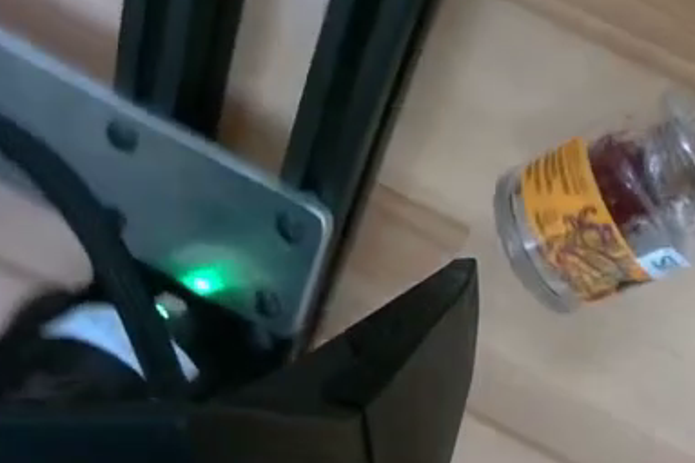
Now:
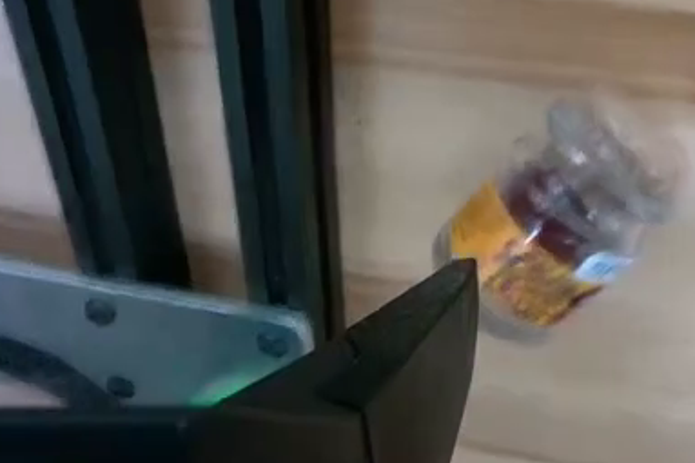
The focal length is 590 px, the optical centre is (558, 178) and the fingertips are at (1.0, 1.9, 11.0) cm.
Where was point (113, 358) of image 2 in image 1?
[120, 186]
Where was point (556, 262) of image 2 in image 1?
[624, 242]
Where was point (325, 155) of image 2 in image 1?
[412, 60]
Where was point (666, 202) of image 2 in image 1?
out of view
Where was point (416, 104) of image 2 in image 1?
[515, 41]
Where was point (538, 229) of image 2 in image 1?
[619, 205]
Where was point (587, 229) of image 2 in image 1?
[666, 221]
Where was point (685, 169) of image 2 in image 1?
out of view
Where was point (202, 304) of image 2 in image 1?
[234, 165]
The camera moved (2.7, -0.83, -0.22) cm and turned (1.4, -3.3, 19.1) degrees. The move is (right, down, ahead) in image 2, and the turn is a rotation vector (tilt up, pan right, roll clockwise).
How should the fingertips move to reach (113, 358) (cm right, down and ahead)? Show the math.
In image 1: (120, 186)
Lens distortion: small
With the camera's turn undone = (120, 186) rotated by (-1.4, 3.3, -19.1) degrees = (196, 332)
Disparity in x = 196 - 113 = 83 px
Pixels from centre = 196 - 558 = -362 px
Depth = (focal length * move right - pixels from centre * move ahead) / disparity = (590 * 2.7 - (-362) * (-0.22)) / 83 = (1593 - 79.64) / 83 = 1513.36 / 83 = 18.2 cm
Right of the camera ≈ -13.9 cm
Down from the camera ≈ 5.6 cm
Offset = (right, down, depth) - fingertips = (-13.9, 5.6, 18.2) - (1.0, 1.9, 11.0) = (-14.9, 3.7, 7.2) cm
Would closing now pinch that exact spot? no
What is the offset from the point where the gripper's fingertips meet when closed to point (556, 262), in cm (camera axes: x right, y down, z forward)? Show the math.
In image 1: (624, 242)
Lens distortion: small
With the camera's turn undone = (624, 242) rotated by (-1.4, 3.3, -19.1) degrees = (678, 226)
Disparity in x = 678 - 556 = 122 px
Pixels from centre = 678 - 558 = 120 px
Depth = (focal length * move right - pixels from centre * move ahead) / disparity = (590 * 2.7 - 120 * (-0.22)) / 122 = (1593 - (-26.4)) / 122 = 1619.4 / 122 = 13.3 cm
Right of the camera = (x - centre x) * depth / focal length = (556 - 558) * 13.3 / 590 = 0.0 cm
Down from the camera = (y - centre y) * depth / focal length = (262 - 178) * 13.3 / 590 = 1.9 cm
Offset = (right, down, depth) - fingertips = (0.0, 1.9, 13.3) - (1.0, 1.9, 11.0) = (-1.0, 0.0, 2.3) cm
Would closing now pinch that exact spot? no
